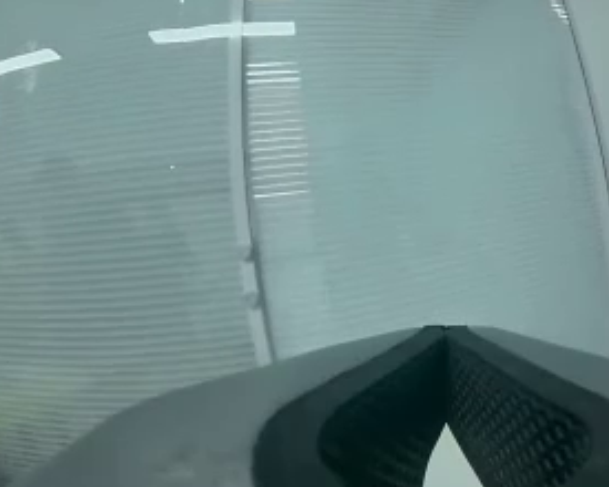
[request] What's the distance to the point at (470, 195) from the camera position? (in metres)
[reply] 0.749 meters
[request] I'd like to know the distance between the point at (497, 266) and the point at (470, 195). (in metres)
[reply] 0.200 meters
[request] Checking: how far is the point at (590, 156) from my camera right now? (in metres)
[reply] 0.726 meters
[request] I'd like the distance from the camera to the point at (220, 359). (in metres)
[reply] 0.784 meters
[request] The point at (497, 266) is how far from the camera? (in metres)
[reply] 0.761 meters
